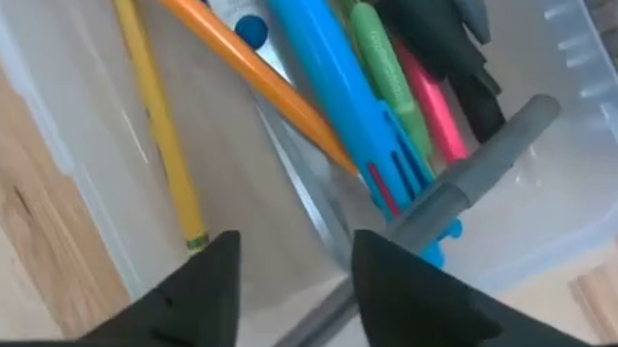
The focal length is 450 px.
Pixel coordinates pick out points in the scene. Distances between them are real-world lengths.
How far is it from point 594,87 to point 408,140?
0.074m

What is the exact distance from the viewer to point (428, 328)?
0.234 ft

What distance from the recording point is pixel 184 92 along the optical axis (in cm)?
13.9

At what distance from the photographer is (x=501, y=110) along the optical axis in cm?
13.9

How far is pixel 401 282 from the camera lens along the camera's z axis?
0.266ft

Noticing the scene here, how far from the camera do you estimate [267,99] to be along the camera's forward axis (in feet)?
0.459

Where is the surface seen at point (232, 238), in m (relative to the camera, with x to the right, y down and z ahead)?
(-0.017, 0.015, 0.100)

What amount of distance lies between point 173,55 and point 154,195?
4.5 centimetres

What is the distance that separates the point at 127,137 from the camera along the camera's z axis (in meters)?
0.141

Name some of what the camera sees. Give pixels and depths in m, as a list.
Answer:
- supply box [589,127]: 0.160 m

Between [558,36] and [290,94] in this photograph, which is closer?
[290,94]

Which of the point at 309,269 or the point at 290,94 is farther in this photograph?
the point at 309,269

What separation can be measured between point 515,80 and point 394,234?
70 millimetres

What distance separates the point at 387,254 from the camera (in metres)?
0.093

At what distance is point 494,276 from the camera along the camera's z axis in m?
0.158

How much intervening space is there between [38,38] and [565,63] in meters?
0.169

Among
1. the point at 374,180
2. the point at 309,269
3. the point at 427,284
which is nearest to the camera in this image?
the point at 427,284

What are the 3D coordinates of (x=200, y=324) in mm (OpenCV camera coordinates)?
(-15, 21, 63)
